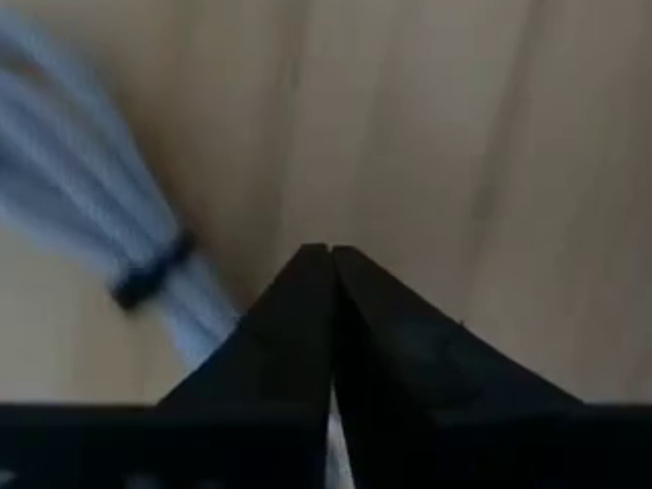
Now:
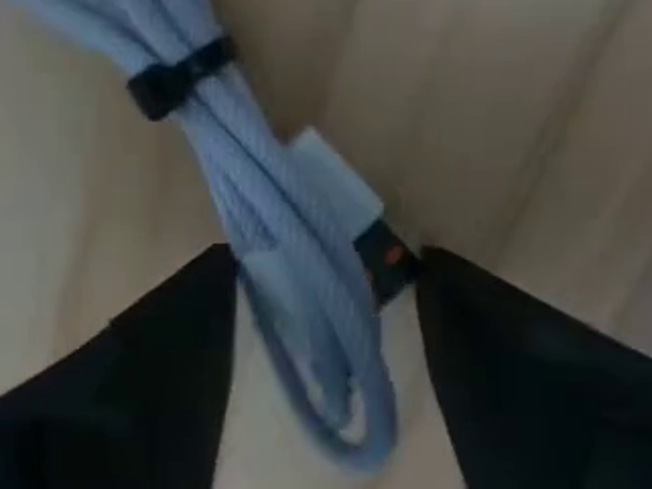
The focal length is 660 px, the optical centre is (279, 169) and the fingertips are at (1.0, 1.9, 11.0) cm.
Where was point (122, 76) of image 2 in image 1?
[100, 274]
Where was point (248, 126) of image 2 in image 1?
[210, 311]
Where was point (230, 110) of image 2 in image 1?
[195, 299]
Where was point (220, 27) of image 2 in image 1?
[179, 225]
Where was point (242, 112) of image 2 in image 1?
[205, 299]
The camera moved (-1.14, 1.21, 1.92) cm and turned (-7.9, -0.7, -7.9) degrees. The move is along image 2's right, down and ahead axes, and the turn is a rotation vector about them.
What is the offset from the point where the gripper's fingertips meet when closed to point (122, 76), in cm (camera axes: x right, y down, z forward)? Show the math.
Same point in image 1: (100, 274)
Lens distortion: small
Without the rotation = (100, 274) rotated by (7.9, 0.7, 7.9) degrees = (104, 158)
Shift in y = 158 - 76 = 82 px
Pixels from centre = 158 - 169 = -11 px
Depth = (focal length * move down - pixels from centre * move ahead) / shift = (660 * 1.21 - (-11) * 1.92) / 82 = (798.6 - (-21.12)) / 82 = 819.72 / 82 = 10.0 cm
Right of the camera = (x - centre x) * depth / focal length = (122 - 279) * 10.0 / 660 = -2.4 cm
Down from the camera = (y - centre y) * depth / focal length = (76 - 169) * 10.0 / 660 = -1.4 cm
Offset = (right, down, depth) - fingertips = (-2.4, -1.4, 10.0) - (1.0, 1.9, 11.0) = (-3.4, -3.3, -1.0) cm
Between the fingers? no
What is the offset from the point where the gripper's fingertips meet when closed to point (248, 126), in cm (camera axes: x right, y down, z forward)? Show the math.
Same point in image 1: (210, 311)
Lens distortion: small
Without the rotation = (210, 311) rotated by (7.9, 0.7, 7.9) degrees = (207, 208)
Shift in y = 208 - 126 = 82 px
Pixels from centre = 208 - 169 = 39 px
Depth = (focal length * move down - pixels from centre * move ahead) / shift = (660 * 1.21 - 39 * 1.92) / 82 = (798.6 - 74.88) / 82 = 723.72 / 82 = 8.8 cm
Right of the camera = (x - centre x) * depth / focal length = (248 - 279) * 8.8 / 660 = -0.4 cm
Down from the camera = (y - centre y) * depth / focal length = (126 - 169) * 8.8 / 660 = -0.6 cm
Offset = (right, down, depth) - fingertips = (-0.4, -0.6, 8.8) - (1.0, 1.9, 11.0) = (-1.4, -2.5, -2.2) cm
Between the fingers? no
